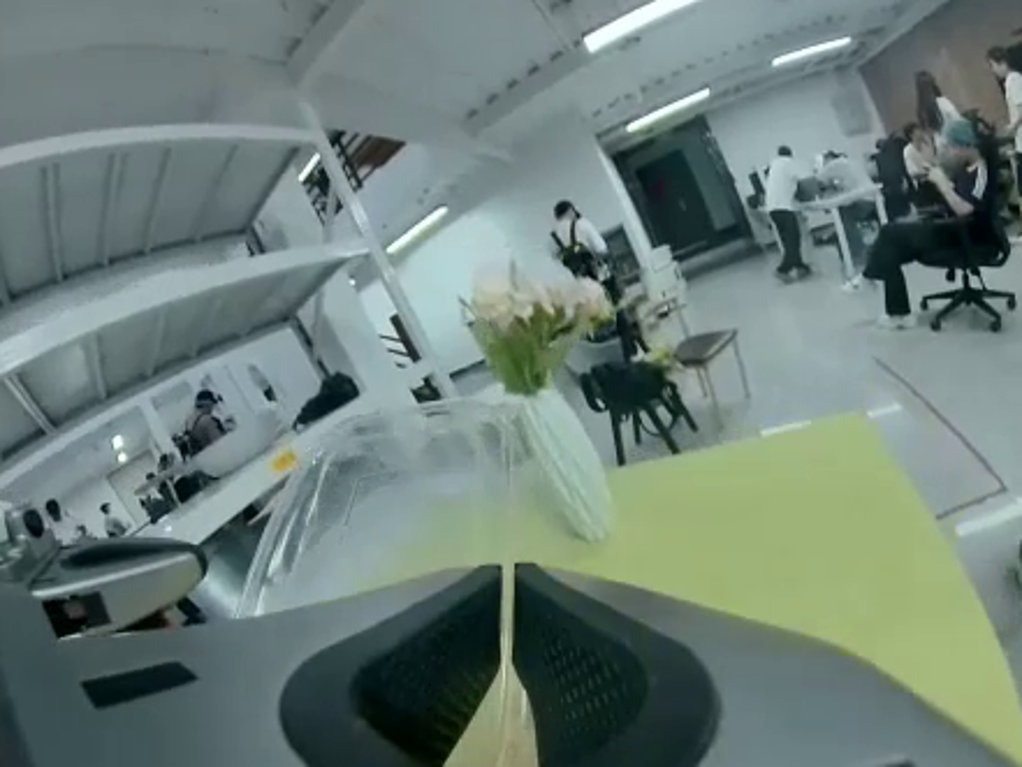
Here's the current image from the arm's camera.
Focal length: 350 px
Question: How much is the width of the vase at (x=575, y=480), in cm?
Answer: 6.9 centimeters

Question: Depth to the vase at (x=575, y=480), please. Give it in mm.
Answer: 404 millimeters

